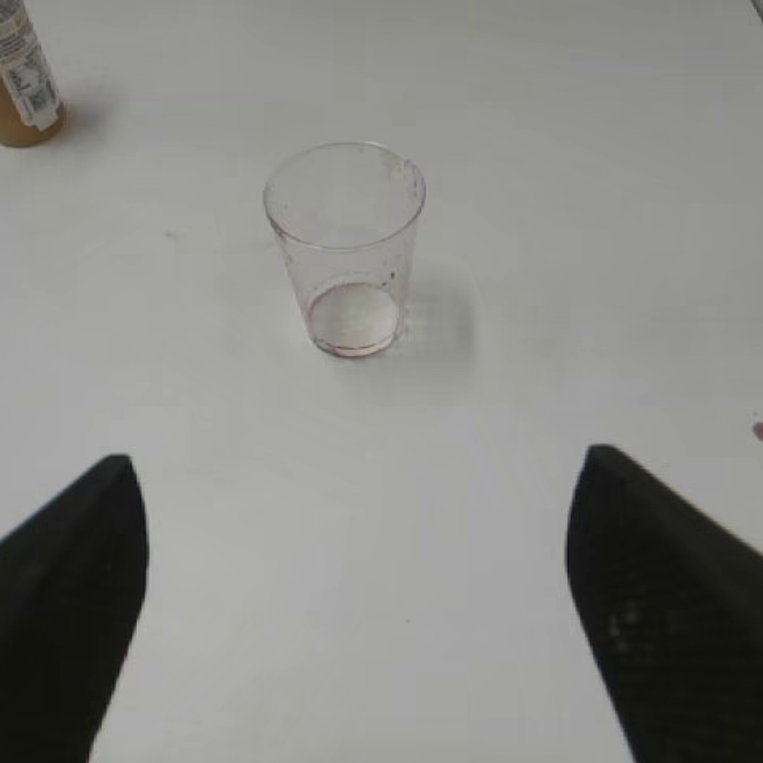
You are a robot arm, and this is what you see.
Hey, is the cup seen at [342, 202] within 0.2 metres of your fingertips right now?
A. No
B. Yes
A.
